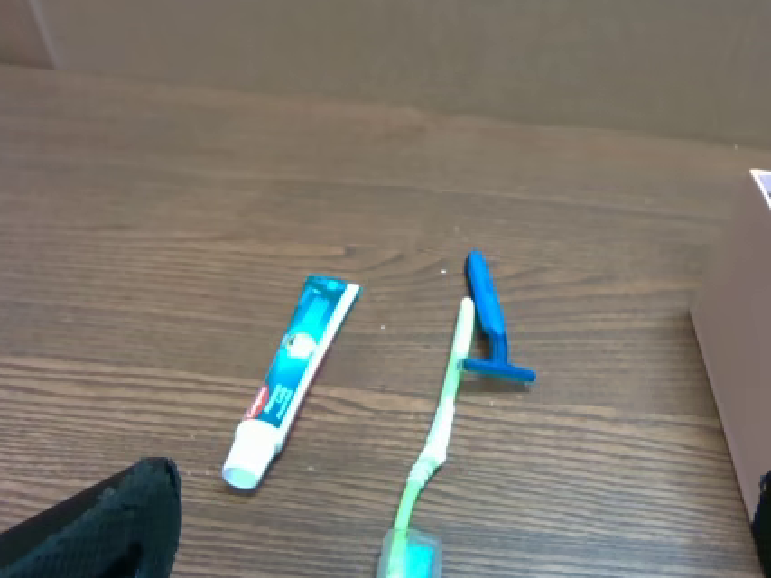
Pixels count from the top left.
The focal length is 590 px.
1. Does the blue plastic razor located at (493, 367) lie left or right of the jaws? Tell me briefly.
From what I can see, right.
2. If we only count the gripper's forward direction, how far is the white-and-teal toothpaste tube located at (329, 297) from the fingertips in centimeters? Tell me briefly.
Roughly 23.2 centimetres.
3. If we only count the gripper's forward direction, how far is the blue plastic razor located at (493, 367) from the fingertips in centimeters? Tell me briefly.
Roughly 19.1 centimetres ahead of the tips.
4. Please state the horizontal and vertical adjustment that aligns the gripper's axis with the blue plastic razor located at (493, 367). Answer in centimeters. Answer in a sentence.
Move the gripper 1.0 centimetres to the right and 10.6 centimetres down.
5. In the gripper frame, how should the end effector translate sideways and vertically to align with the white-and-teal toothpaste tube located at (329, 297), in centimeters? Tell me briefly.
It's 8.4 centimetres to the left and 8.6 centimetres down.
